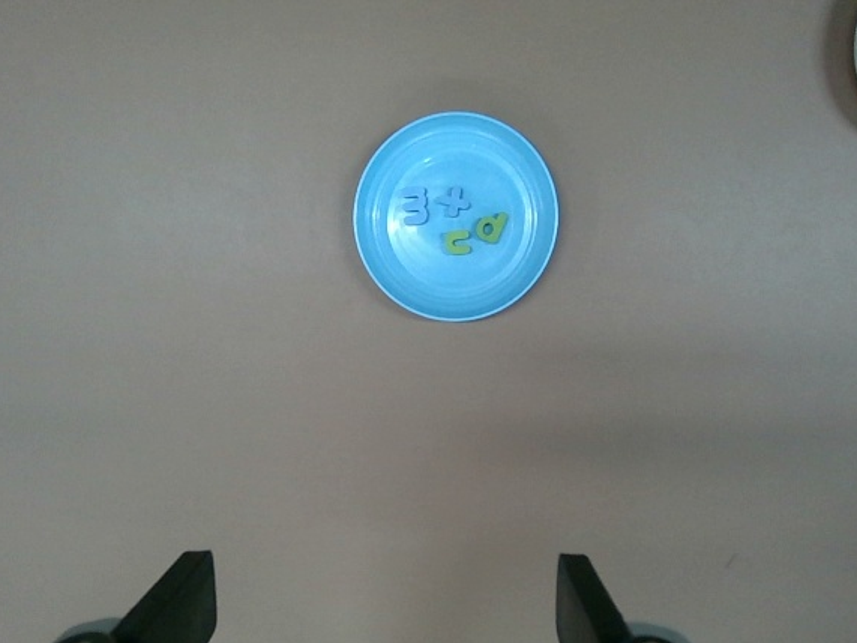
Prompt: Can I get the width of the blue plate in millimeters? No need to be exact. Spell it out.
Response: One hundred ninety-eight millimetres

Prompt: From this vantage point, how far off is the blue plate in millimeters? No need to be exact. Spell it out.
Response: Five hundred eighty-three millimetres

